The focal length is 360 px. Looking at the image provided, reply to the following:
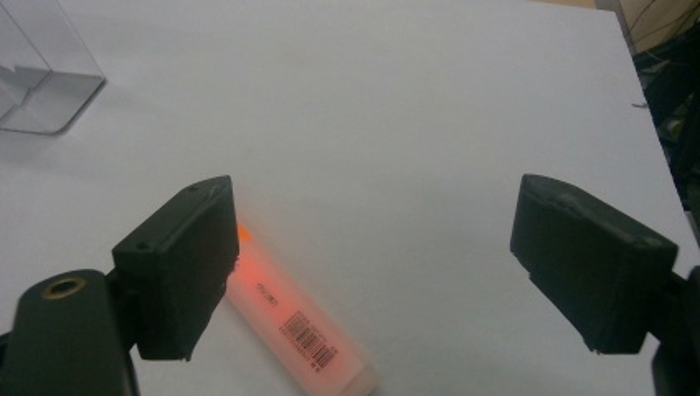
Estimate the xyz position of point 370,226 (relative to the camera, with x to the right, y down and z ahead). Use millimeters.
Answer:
(11, 15, 183)

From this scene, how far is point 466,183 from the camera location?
199 millimetres

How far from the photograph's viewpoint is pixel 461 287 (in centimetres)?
16.5

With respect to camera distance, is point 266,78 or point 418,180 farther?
point 266,78

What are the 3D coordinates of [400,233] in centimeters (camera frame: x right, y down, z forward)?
(2.6, 1.8, 18.1)

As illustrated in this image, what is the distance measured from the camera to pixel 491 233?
181mm

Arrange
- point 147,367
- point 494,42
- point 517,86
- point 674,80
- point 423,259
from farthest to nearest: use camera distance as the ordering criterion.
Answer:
point 674,80
point 494,42
point 517,86
point 423,259
point 147,367

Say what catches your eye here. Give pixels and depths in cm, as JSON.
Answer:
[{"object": "organizer", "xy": [38, 78], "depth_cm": 20.2}, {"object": "highlighter", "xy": [301, 329], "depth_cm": 13.9}]

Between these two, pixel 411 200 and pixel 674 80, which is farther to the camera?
pixel 674 80

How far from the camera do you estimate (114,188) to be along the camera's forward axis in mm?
195

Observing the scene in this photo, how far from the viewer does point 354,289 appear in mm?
164

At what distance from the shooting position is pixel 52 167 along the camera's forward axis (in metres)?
0.203

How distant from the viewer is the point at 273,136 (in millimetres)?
220

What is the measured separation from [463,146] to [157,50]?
23.5 cm

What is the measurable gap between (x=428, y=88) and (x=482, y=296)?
147 millimetres

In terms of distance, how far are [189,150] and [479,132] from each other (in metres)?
0.176

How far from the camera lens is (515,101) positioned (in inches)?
9.47

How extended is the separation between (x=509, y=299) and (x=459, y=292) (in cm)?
2.2
